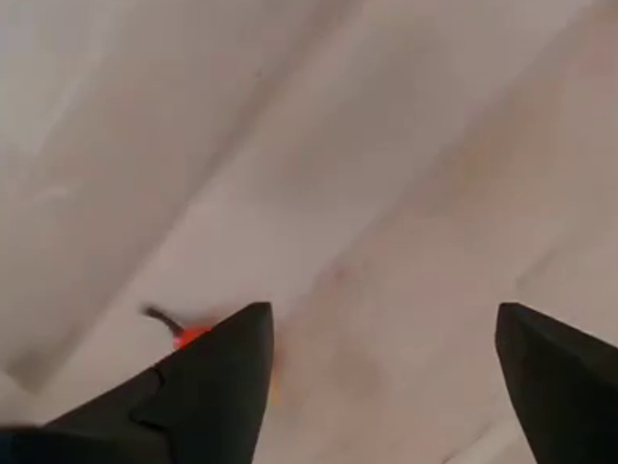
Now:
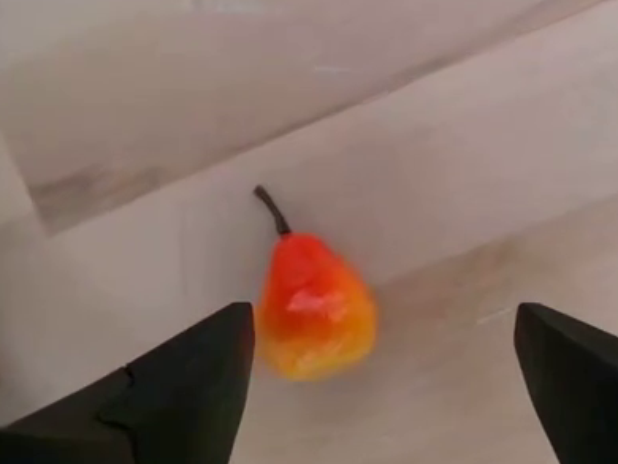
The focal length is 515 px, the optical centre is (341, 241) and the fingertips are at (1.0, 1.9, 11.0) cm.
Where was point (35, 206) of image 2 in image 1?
[14, 379]
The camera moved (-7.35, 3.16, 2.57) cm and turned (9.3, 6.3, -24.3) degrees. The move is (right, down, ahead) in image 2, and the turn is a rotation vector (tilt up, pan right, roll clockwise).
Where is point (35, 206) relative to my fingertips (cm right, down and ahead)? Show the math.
Same point in image 1: (14, 379)
Lens distortion: small
Corrected for the turn = (14, 379) rotated by (-9.3, -6.3, 24.3) degrees = (-136, 304)
Disparity in x = -136 - 35 = -171 px
Pixels from centre = -136 - 341 = -477 px
Depth = (focal length × move right - pixels from centre × move ahead) / disparity = (515 × (-7.35) - (-477) × 2.57) / (-171) = (-3785.25 - (-1225.89)) / (-171) = -2559.36 / (-171) = 15.0 cm
Right of the camera = (x - centre x) × depth / focal length = (35 - 341) × 15.0 / 515 = -8.9 cm
Down from the camera = (y - centre y) × depth / focal length = (206 - 241) × 15.0 / 515 = -1.0 cm
Offset = (right, down, depth) - fingertips = (-8.9, -1.0, 15.0) - (1.0, 1.9, 11.0) = (-9.9, -2.9, 4.0) cm
If I closed now, would that point be between the fingertips? no
